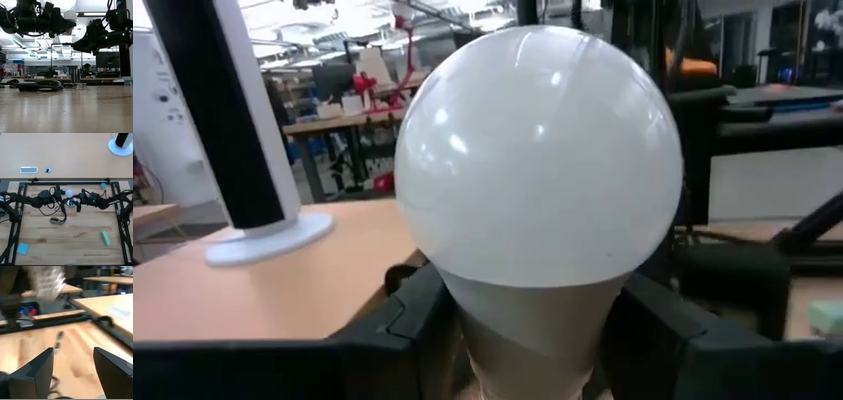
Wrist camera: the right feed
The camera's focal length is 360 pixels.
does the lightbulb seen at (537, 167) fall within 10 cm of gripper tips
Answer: Yes
